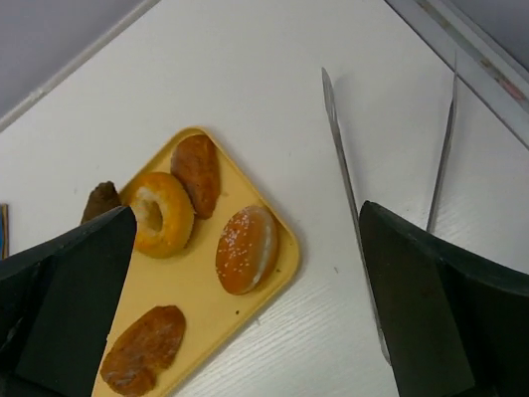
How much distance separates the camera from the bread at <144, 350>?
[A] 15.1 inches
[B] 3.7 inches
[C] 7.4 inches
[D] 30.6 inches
A
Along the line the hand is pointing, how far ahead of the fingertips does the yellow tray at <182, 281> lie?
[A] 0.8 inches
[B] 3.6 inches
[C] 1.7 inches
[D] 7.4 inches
B
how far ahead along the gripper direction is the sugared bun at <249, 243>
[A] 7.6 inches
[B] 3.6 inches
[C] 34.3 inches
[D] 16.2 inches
B
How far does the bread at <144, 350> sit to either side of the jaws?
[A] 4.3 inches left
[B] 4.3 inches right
A
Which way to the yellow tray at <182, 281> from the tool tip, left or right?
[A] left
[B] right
A
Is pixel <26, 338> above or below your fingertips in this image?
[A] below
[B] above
A
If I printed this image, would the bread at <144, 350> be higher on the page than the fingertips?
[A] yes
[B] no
B
